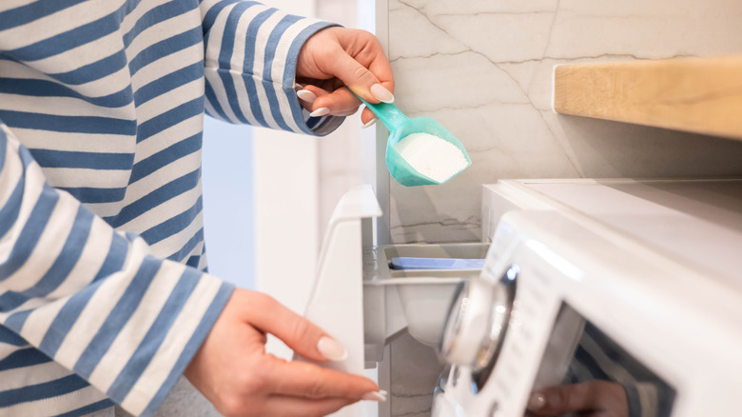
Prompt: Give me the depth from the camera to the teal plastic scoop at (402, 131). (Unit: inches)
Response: 27.0 inches

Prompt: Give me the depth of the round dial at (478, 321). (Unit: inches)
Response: 17.2 inches

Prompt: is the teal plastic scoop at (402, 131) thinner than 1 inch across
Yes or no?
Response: No

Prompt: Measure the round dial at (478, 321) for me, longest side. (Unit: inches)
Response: 2.5 inches

